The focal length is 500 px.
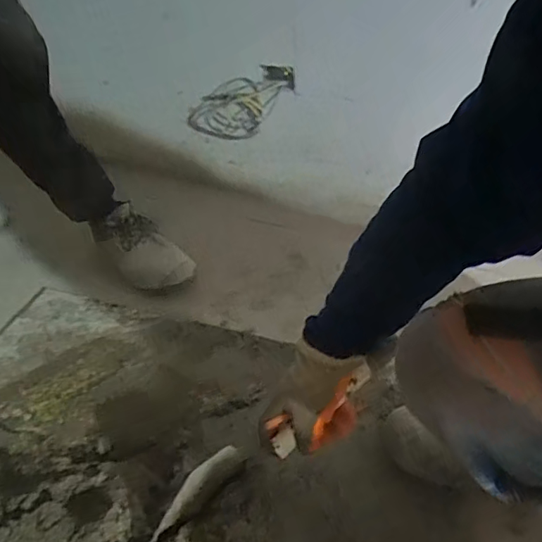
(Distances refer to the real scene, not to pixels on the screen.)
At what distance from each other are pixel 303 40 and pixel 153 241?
18.41 inches

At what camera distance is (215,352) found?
0.833 m

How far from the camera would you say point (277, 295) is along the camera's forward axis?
3.194 ft

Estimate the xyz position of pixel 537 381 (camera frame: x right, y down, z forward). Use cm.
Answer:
(17.5, 7.3, 32.9)

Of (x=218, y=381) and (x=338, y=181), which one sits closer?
(x=218, y=381)

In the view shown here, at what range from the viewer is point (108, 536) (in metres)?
0.559

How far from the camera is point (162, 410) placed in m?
0.746

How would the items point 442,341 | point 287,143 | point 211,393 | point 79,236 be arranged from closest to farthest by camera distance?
point 442,341 → point 211,393 → point 79,236 → point 287,143

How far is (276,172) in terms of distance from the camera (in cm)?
113.4

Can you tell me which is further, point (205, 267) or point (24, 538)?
point (205, 267)

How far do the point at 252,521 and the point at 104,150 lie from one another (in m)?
0.917

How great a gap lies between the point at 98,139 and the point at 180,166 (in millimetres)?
215

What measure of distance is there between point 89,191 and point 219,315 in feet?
1.281

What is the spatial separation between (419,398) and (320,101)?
0.770 m

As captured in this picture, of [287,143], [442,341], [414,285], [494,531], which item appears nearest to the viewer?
[442,341]

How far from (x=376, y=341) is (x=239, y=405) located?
306 mm

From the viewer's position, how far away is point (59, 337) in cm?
90.0

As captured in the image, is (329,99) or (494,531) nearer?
(494,531)

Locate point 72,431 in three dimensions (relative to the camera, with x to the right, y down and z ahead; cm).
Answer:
(-29.6, 23.8, 74.5)

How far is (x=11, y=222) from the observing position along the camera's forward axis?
1.140m

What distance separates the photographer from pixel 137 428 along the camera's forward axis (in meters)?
0.709

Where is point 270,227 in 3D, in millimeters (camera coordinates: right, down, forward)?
(-1, -98, 1130)

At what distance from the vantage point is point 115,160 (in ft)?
4.101
